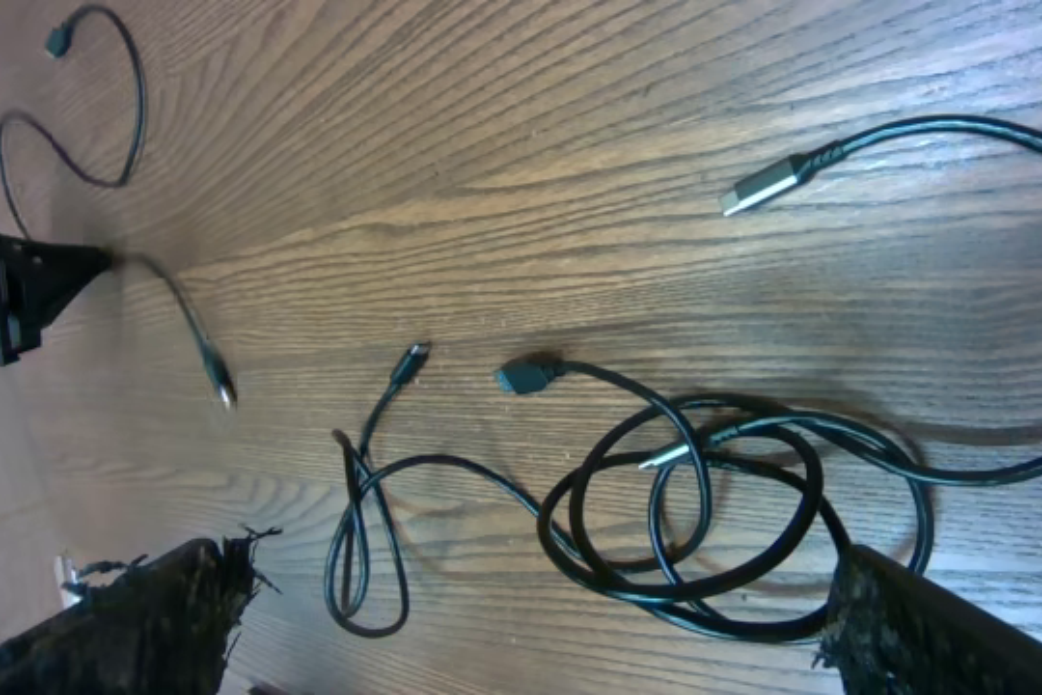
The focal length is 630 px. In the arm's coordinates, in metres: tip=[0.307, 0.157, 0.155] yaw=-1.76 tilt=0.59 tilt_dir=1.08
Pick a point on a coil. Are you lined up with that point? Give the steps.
Coil: pixel (740, 506)
Spot straight below the gripper: (788, 341)
Gap right in the picture ≈ -0.012 m
Gap up in the picture ≈ -0.071 m
Picture right, in the arm's axes = (cos(yaw), sin(yaw)) = (cos(-1.76), sin(-1.76)) = (-0.188, -0.982)
Picture up, in the arm's axes = (-sin(yaw), cos(yaw)) = (0.982, -0.188)
Move = gap right * picture right + gap up * picture up = -0.012 * (-0.188, -0.982) + (-0.071) * (0.982, -0.188) = (-0.067, 0.025) m
Target = tip + move = (0.307, 0.157) + (-0.067, 0.025) = (0.240, 0.182) m
Length of the move = sqrt((-0.067)^2 + 0.025^2) = 0.072 m
Lined up (within 0.02 m)? 0.072 >= 0.02, so no
